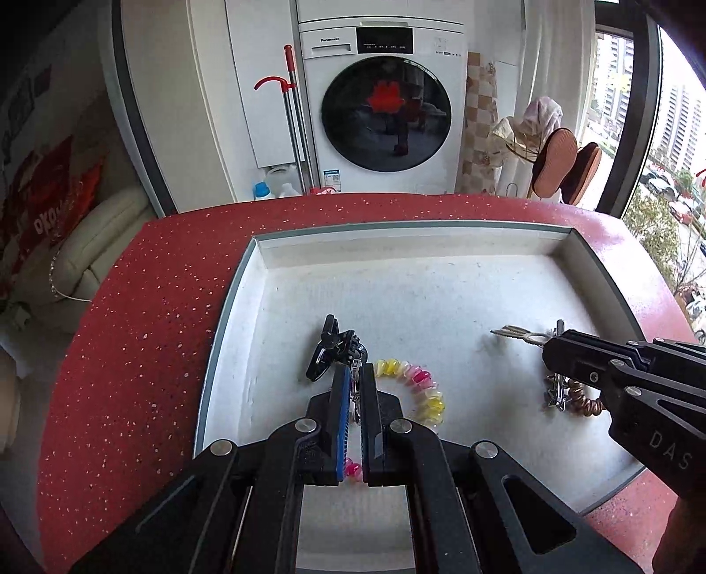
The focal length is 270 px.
> which one closer to camera, pixel (279, 249) or pixel (561, 154)?
pixel (279, 249)
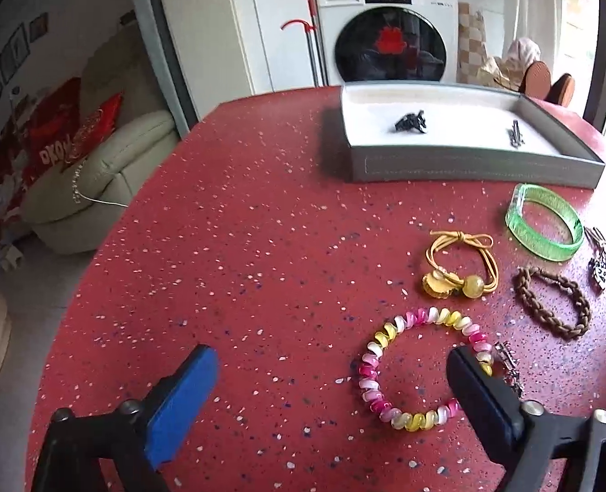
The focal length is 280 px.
> which one closer to camera, pixel (456, 99) or pixel (412, 363)?
pixel (412, 363)
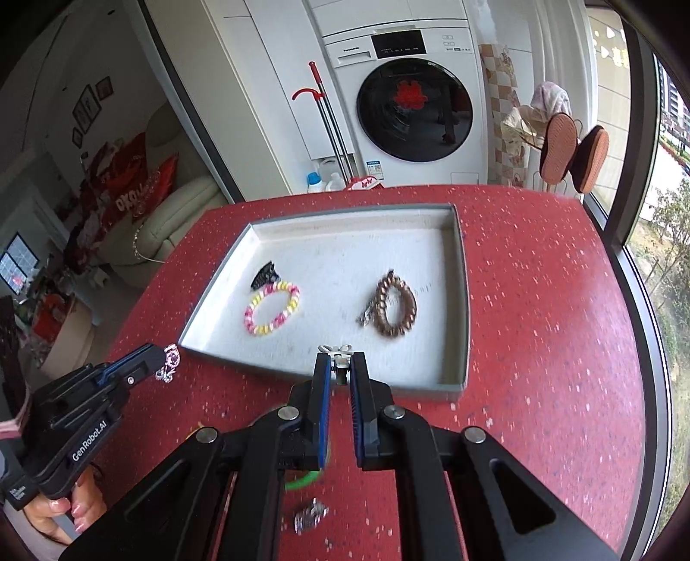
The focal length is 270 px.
> which one closer to camera, pixel (557, 280) or pixel (207, 242)?
pixel (557, 280)
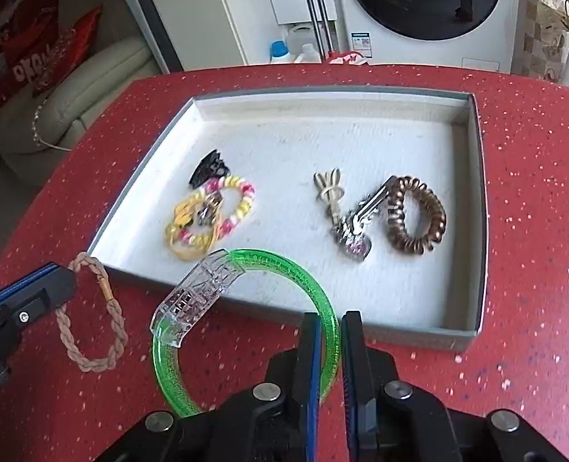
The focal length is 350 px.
> which one closer to camera, pixel (318, 38) or pixel (557, 196)?
pixel (557, 196)
